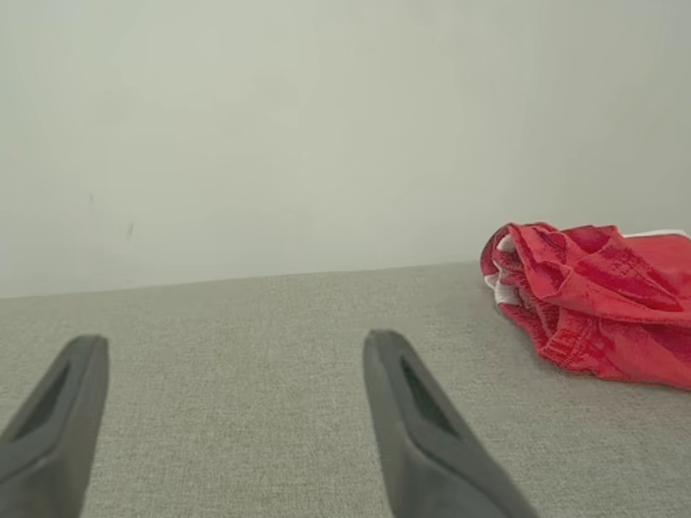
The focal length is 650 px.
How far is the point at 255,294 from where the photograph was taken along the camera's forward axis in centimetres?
46.7

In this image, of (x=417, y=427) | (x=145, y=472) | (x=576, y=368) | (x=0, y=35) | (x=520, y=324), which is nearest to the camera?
(x=417, y=427)

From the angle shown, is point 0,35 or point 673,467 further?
point 0,35

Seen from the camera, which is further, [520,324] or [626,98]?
[626,98]

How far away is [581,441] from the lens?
305 millimetres

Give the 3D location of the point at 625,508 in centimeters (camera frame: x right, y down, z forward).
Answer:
(11.5, 10.3, 26.8)

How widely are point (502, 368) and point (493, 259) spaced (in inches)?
3.88

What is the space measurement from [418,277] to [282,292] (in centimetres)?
10.3

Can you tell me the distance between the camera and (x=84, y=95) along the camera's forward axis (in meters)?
0.593

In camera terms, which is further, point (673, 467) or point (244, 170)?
point (244, 170)

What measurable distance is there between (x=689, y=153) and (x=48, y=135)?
2.031ft

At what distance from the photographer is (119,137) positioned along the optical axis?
0.608 meters

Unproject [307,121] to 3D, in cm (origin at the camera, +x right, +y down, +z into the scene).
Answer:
(-3.7, -13.0, 62.5)

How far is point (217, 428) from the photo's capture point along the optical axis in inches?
12.10

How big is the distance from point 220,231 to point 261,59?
0.168 meters

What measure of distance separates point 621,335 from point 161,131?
0.446 m

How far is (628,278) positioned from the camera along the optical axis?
1.139ft

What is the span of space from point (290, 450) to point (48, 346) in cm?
19.7

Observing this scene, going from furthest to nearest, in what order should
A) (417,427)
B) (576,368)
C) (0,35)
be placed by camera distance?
(0,35)
(576,368)
(417,427)

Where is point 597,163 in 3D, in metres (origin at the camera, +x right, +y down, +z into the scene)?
(0.242, -0.091, 0.669)

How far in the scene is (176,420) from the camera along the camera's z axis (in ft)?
1.026

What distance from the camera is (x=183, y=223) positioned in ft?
2.105

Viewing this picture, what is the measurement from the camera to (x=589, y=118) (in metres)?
0.654
